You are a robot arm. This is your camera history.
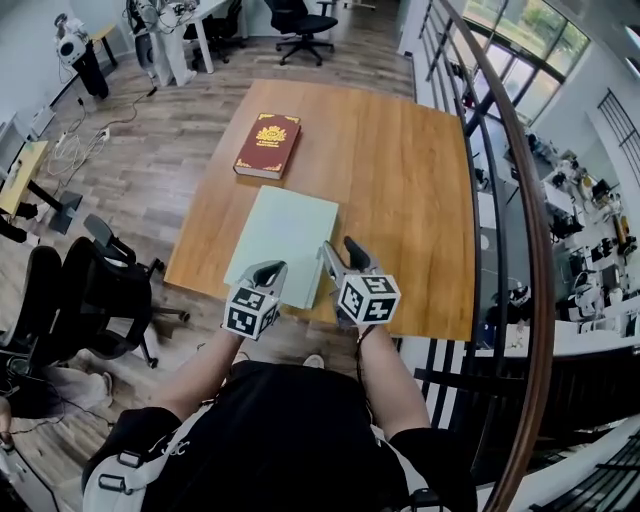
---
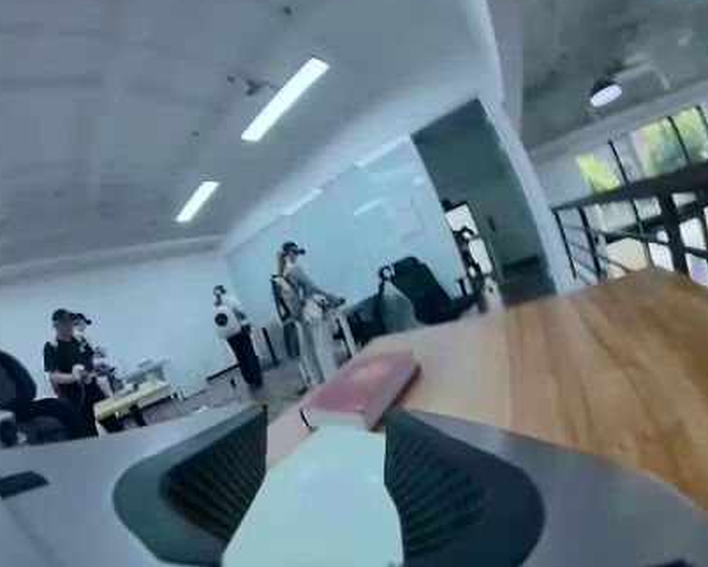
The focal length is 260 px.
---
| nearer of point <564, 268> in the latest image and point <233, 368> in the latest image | Point <564, 268> in the latest image |
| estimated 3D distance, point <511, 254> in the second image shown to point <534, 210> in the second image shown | 10.3 feet |
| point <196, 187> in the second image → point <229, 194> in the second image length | 2.1 feet |
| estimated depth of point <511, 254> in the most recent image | 16.9 feet |
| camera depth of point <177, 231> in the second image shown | 14.2 feet |
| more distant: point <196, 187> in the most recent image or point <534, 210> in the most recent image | Point <196, 187> in the most recent image |
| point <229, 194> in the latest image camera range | 14.9 feet |
